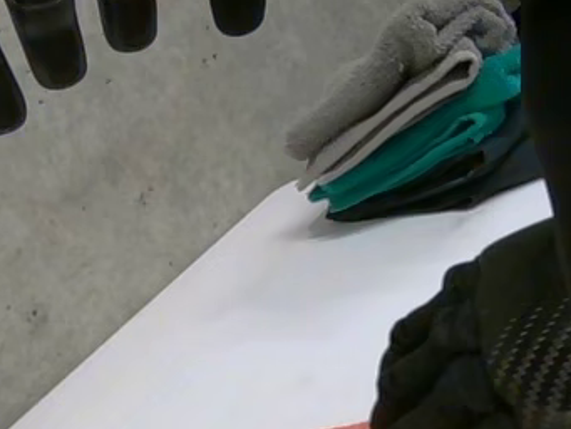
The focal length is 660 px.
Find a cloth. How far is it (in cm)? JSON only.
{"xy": [437, 27], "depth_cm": 55.6}
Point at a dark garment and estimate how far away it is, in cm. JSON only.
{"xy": [504, 161], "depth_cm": 57.1}
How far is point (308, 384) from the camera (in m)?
0.463
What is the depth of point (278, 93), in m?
1.015
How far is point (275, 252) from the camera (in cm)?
73.9
